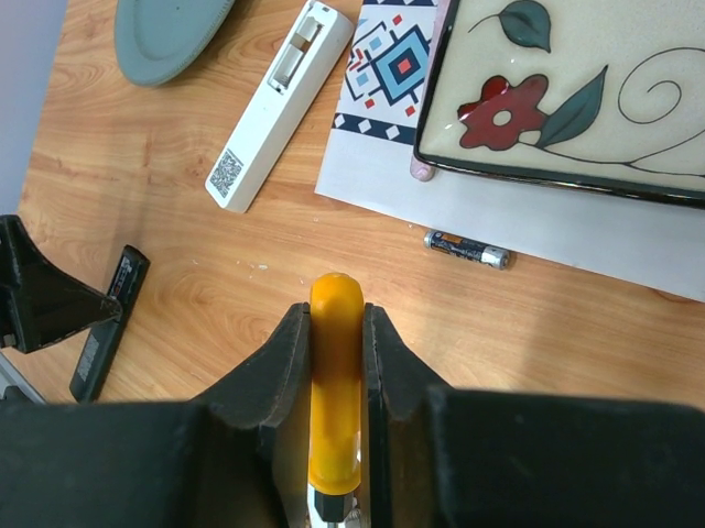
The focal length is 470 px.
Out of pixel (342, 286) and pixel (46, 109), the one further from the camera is pixel (46, 109).
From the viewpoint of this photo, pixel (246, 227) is 13.4 inches away.
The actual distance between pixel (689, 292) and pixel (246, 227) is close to 10.3 inches.
